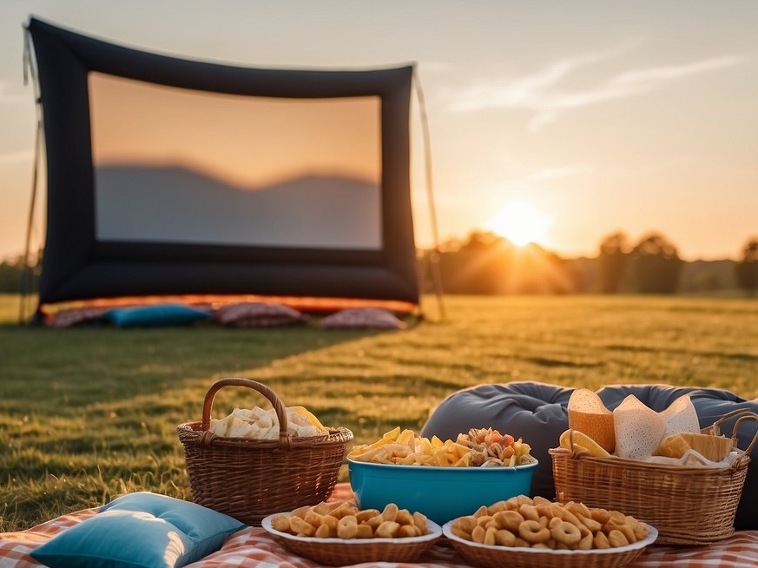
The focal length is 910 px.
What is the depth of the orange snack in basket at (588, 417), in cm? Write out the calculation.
Opposite edges: (574, 390), (613, 453)
Physical span ~ 24.5 cm
Span in the image = sqrt((613 - 574)**2 + (453 - 390)**2) = 74 px
Depth = focal length * physical span / span in the image = 910 * 24.5 / 74 = 301.3 cm
